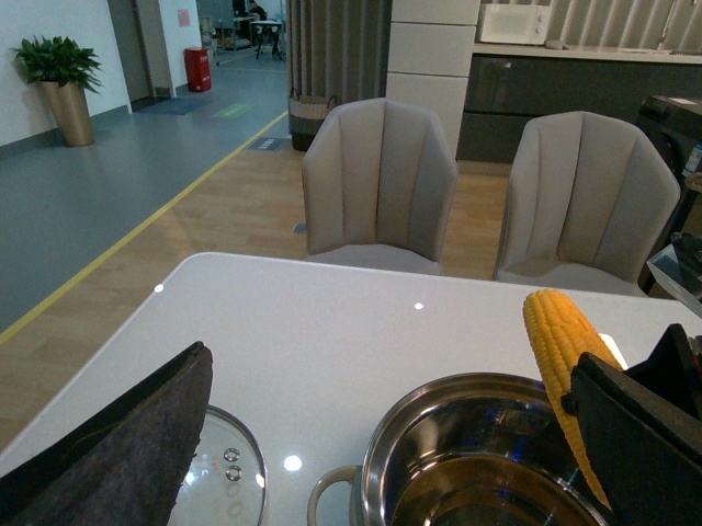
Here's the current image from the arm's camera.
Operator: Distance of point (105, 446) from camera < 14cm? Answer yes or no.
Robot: Yes
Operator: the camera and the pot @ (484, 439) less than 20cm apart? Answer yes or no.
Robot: No
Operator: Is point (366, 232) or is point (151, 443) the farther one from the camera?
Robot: Point (366, 232)
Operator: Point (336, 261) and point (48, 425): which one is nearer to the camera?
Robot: Point (48, 425)
